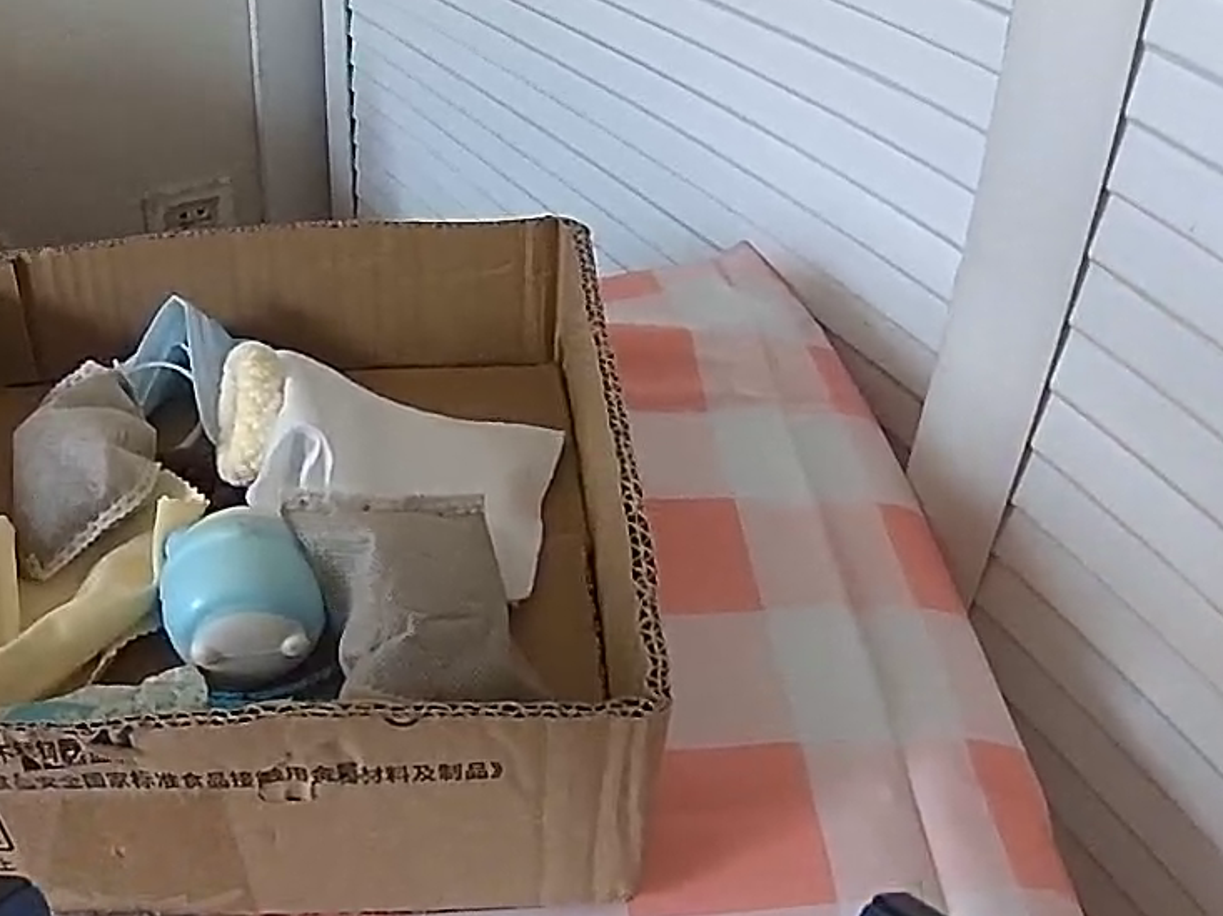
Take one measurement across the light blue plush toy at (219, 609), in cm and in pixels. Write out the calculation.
Real size ≈ 4.3 cm
Endpoints: (166, 634), (312, 567)
Size in pixels = sqrt((312 - 166)^2 + (634 - 567)^2) = 161 px
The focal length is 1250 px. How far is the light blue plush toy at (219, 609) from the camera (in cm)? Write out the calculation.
Distance from the camera = focal length * real size / size in pixels = 1250 * 4.3 / 161 = 33.4 cm
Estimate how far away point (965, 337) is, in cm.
40.8
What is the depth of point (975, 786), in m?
0.334
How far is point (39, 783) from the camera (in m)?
0.265
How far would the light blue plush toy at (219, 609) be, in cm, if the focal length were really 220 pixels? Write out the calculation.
Distance from the camera = focal length * real size / size in pixels = 220 * 4.3 / 161 = 5.9 cm
